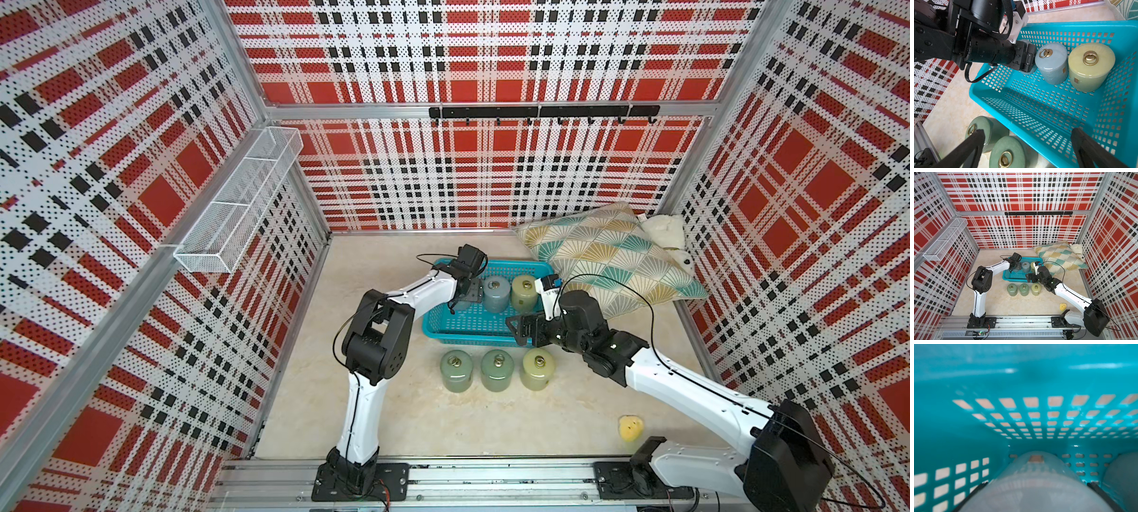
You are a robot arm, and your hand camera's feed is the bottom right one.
> I'd like to know the distance between pixel (1034, 449) and pixel (1099, 496). Measure in cm. Tell me briefly.
Looks like 7.2 cm.
> For this image, determine the depth of pixel (1036, 448). Measure in cm. Tell me briefly.
13.0 cm, roughly.
> Find the depth of pixel (1081, 461). Measure in cm. Answer in a sentence.
Its depth is about 12.3 cm.
> Work out how much farther pixel (1098, 483) lies from the camera than pixel (1099, 496) does. Measure in cm. Answer in a sentence.
My estimate is 4.9 cm.
> Distance of pixel (1034, 449) from camera < 30 cm?
yes
> Checking: how far is pixel (1098, 483) from pixel (1075, 467) in cm? Answer in a sentence.
I get 2.8 cm.
> Quick one: depth of pixel (1091, 450) in cm? Tell me briefly.
12.1 cm, roughly.
> What's the distance to pixel (1075, 467) from the camera position in cm? Answer in a sentence.
It's roughly 12.4 cm from the lens.
